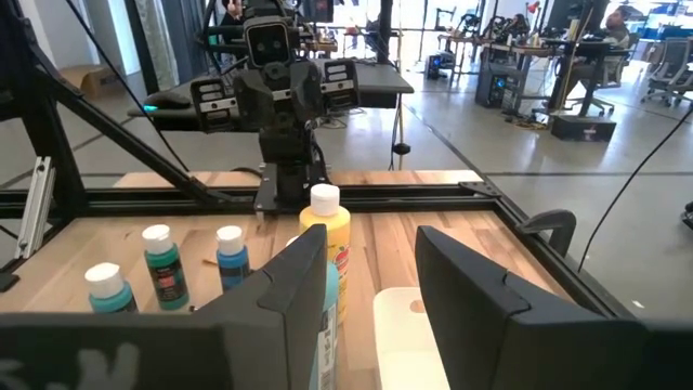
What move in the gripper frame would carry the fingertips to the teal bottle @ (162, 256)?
It's 20.5cm to the left, 13.6cm down and 23.2cm forward in the gripper's frame.
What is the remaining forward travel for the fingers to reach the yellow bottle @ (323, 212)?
Something like 20.2cm.
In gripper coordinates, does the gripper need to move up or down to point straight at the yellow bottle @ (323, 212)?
The gripper should go down.
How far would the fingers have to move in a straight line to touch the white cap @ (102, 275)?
About 30.7cm from the white cap @ (102, 275).
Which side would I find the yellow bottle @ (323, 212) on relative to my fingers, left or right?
Left, no doubt.
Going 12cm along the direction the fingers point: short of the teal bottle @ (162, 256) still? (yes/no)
yes
